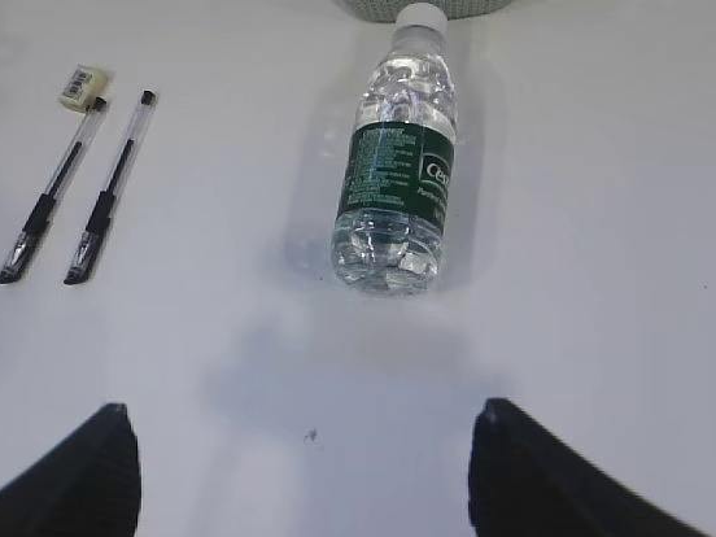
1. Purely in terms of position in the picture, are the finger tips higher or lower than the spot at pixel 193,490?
Higher
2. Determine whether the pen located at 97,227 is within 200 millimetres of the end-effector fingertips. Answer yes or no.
No
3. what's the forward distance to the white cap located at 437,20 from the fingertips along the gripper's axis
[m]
0.315 metres
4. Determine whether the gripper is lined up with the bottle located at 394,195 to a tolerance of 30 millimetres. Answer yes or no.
No
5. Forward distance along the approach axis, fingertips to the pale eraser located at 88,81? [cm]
39.3 centimetres
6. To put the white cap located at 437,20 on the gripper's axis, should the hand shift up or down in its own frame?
Up
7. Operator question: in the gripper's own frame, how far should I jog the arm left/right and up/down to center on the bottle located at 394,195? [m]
Right 0.054 metres, then down 0.021 metres
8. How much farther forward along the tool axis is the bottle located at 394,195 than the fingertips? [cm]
22.3 centimetres
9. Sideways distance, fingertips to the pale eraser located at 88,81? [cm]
Left 14.6 centimetres
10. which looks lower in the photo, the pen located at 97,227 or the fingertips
The fingertips
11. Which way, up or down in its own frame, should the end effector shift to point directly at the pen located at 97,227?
Down
